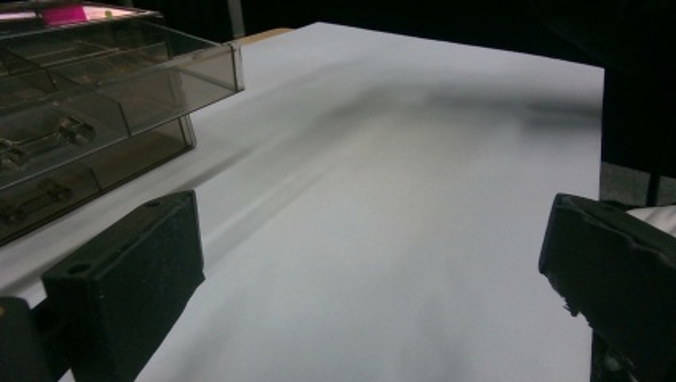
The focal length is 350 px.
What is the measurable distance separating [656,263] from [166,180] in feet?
0.90

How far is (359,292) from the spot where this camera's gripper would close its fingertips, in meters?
0.08

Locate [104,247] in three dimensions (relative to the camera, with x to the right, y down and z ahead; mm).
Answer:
(-44, 11, 64)

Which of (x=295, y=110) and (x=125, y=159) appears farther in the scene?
(x=295, y=110)

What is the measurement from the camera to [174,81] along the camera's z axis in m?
0.18

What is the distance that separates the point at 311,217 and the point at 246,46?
432mm

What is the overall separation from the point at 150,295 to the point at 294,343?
0.335ft

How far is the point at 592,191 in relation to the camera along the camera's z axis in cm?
25.7

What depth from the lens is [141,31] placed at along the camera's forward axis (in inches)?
9.76

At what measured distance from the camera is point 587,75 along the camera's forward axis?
46.9 centimetres

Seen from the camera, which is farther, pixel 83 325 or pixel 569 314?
pixel 569 314

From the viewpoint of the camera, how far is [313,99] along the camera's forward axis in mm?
389

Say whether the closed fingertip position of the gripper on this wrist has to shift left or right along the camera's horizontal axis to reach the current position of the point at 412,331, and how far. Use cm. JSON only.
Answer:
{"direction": "right", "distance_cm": 2.6}

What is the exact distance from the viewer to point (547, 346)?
0.16 metres

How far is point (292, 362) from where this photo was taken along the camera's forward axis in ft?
0.50

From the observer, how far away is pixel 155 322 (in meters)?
0.07

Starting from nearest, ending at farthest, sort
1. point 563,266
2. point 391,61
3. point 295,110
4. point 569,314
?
1. point 563,266
2. point 569,314
3. point 295,110
4. point 391,61

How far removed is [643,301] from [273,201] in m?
0.21

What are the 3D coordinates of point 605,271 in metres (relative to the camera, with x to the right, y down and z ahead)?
(0.055, 0.017, 0.071)

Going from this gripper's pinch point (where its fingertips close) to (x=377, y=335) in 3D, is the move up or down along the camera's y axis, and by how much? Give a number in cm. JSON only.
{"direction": "down", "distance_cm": 6.1}

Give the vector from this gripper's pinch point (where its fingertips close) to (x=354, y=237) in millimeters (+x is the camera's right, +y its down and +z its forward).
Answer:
(1, 22, 102)

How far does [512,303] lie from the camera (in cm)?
17.9

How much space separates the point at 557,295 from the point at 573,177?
0.431 feet

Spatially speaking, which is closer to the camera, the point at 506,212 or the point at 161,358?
the point at 161,358

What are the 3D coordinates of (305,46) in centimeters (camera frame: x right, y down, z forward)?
(-5.4, -23.6, 56.3)

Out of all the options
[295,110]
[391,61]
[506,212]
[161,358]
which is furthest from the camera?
[391,61]

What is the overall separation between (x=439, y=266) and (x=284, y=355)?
97mm
